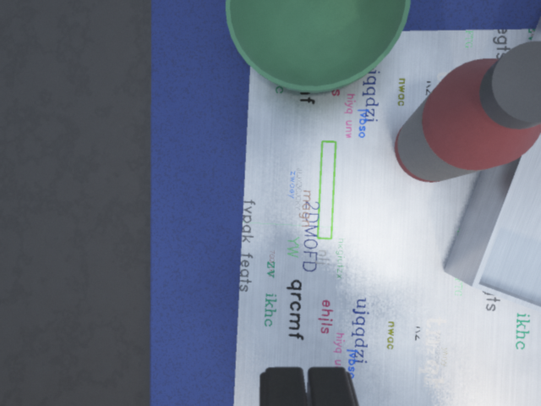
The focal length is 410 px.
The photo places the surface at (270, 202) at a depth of 32 centimeters.
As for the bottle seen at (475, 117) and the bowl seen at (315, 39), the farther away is the bowl.
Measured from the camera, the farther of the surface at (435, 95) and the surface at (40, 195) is the surface at (40, 195).
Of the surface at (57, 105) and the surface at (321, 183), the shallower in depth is the surface at (321, 183).
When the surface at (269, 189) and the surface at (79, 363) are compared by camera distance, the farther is the surface at (79, 363).
